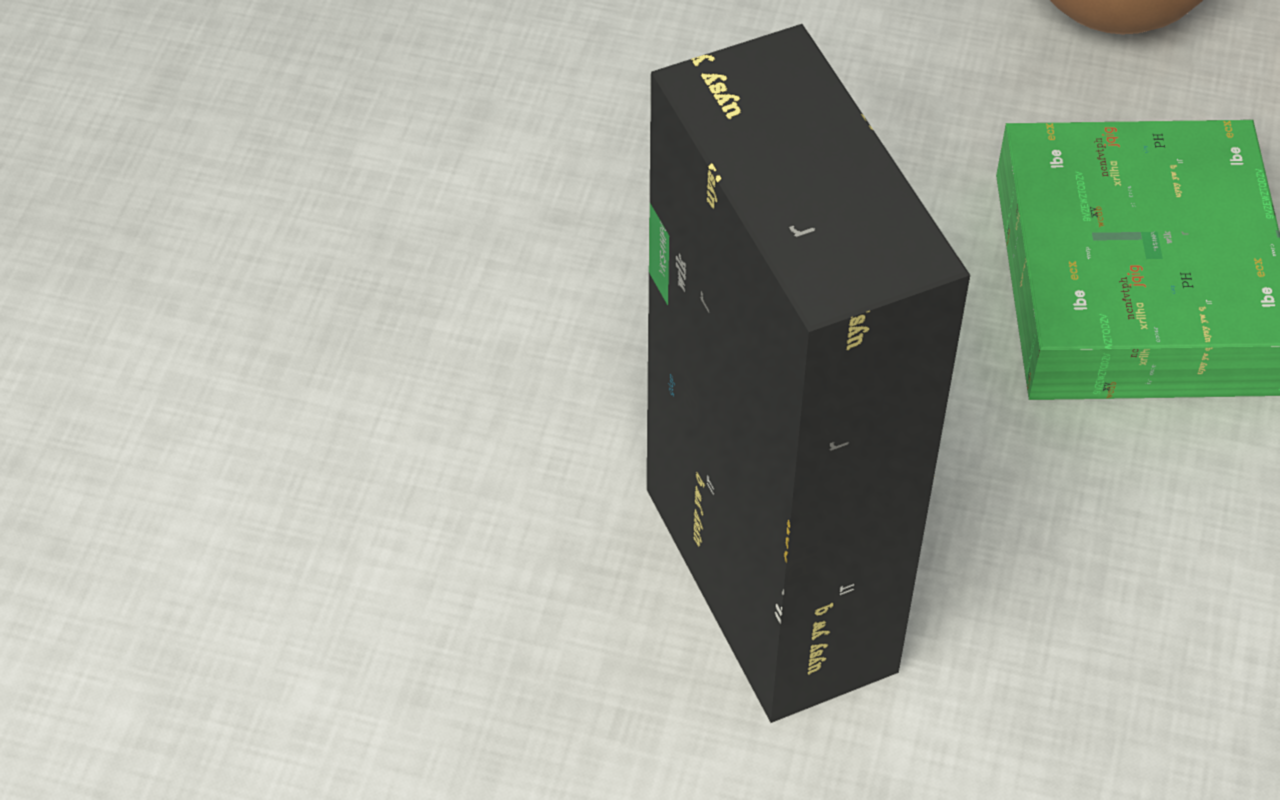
- Distance (the spot at (722, 212), the box at pixel (793, 364)) (inches): 1.6
- additional distance the spot at (1127, 158) beyond the box at pixel (793, 364) (inches): 8.3
- the spot at (1135, 363) range from camera (inches): 27.9
- the spot at (1125, 393) depth estimate (inches): 28.4
- larger camera distance the spot at (722, 212) or the spot at (397, 760): spot at (397, 760)
- the spot at (797, 154)/the spot at (1180, 154) farther from lens: spot at (1180, 154)
- dist the spot at (797, 154) to the spot at (1180, 154) (inches): 9.4
- Euclidean distance the spot at (1127, 158) to the spot at (397, 760) (inches): 11.4
